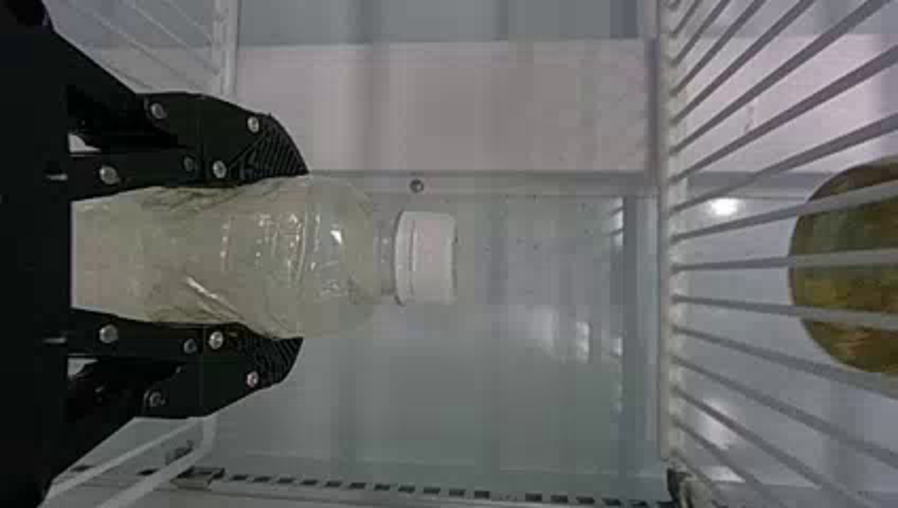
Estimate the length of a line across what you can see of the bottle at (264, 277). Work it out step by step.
Actual span ≈ 4.8 cm
Edge pixels: (264, 180), (264, 335)
Span in pixels = 335 - 180 = 155 px
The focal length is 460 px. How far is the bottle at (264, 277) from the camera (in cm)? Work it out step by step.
Depth = focal length · actual span / span in pixels = 460 · 4.8 / 155 = 14.2 cm
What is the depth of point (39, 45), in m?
0.083
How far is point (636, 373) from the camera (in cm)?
28.4
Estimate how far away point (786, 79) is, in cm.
26.8
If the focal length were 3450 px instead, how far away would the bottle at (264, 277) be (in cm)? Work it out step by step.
Depth = focal length · actual span / span in pixels = 3450 · 4.8 / 155 = 106.8 cm
